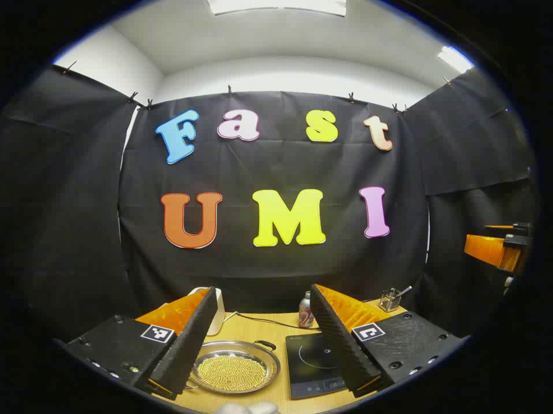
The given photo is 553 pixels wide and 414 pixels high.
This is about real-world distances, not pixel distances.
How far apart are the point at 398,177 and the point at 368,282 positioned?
66.5cm

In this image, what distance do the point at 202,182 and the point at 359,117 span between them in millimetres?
1013

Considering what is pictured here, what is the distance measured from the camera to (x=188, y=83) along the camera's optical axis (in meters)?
0.910

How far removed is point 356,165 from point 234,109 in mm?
748

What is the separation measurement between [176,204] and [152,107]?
76.9 cm

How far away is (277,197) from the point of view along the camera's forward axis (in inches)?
33.44

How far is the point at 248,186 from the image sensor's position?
0.843 metres

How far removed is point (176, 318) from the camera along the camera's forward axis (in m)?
0.076

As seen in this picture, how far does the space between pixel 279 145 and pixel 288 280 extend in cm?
74.8

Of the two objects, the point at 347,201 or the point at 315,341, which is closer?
the point at 315,341

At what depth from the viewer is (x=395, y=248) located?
0.799 m

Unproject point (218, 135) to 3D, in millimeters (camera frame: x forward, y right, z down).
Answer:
(837, -292, -415)

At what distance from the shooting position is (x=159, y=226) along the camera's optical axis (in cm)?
77.5

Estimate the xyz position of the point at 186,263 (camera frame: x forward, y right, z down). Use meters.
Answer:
(0.776, -0.434, 0.312)

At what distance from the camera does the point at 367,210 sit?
87.9cm

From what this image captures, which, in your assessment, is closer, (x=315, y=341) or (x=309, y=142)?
(x=315, y=341)

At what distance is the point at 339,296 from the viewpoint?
0.371 ft

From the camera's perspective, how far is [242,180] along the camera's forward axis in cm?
84.1

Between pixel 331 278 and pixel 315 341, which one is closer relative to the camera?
pixel 315 341

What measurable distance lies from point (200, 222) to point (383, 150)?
109.2cm

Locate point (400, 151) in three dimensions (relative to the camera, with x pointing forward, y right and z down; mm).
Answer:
(866, 735, -373)
